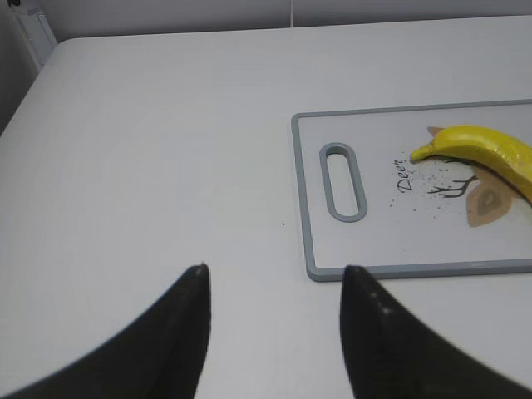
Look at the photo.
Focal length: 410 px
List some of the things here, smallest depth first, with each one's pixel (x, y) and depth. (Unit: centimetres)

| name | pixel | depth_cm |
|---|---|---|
| white cutting board | [416, 223] | 40.0 |
| yellow banana | [509, 157] | 41.1 |

